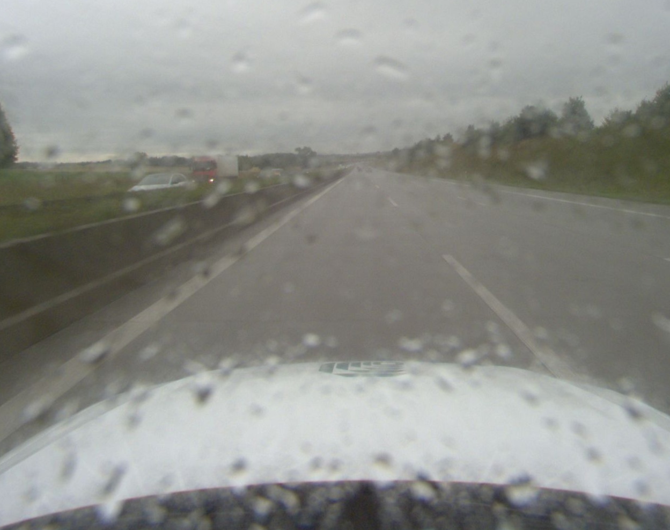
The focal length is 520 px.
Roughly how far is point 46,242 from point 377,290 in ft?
11.9

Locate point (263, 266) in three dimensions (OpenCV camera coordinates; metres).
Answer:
(-1.12, -0.02, 8.37)

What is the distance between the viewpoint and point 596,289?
6353mm

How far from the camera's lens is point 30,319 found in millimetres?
4850

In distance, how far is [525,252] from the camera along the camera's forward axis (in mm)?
9113

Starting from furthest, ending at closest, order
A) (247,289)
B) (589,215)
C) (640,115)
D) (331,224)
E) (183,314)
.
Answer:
1. (640,115)
2. (589,215)
3. (331,224)
4. (247,289)
5. (183,314)

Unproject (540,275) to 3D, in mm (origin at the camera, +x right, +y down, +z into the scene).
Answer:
(2839, 123, 7231)

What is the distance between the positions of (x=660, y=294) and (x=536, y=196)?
67.3ft

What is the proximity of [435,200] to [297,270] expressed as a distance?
15998mm

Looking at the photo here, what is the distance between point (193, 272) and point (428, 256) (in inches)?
150

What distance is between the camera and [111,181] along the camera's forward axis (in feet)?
185

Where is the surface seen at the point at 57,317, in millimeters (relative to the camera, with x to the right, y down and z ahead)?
(-2688, 458, 5347)

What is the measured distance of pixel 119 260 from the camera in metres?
6.65

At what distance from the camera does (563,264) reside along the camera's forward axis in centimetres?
796

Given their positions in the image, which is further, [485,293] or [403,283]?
[403,283]

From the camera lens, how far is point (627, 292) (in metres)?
6.23

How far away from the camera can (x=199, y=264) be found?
8561 mm

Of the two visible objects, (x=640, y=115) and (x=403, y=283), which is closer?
(x=403, y=283)

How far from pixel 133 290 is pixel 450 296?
387 centimetres

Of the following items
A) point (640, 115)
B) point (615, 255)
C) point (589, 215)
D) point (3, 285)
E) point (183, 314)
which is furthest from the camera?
point (640, 115)

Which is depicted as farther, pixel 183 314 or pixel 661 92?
pixel 661 92

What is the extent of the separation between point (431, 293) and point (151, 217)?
4.19 metres

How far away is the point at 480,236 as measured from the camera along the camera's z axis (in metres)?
11.2
